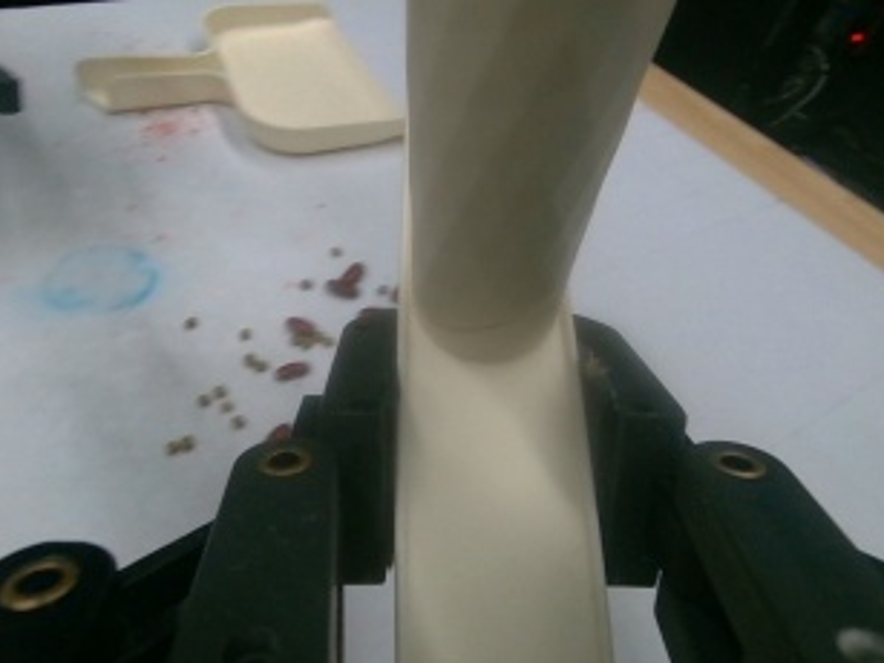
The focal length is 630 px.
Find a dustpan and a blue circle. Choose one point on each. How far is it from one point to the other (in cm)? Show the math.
Dustpan: pixel (280, 67), depth ≈ 42.6 cm
Blue circle: pixel (102, 281), depth ≈ 28.5 cm
Offset in the image plane ≈ 16.8 cm
Depth offset = 42.6 - 28.5 = 14.1 cm
Distance = sqrt(offset in the image plane^2 + depth offset^2) = sqrt(16.8^2 + 14.1^2) = 21.9 cm
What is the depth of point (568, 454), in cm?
8.6
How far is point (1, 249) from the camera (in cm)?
29.1
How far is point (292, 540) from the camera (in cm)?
6.1
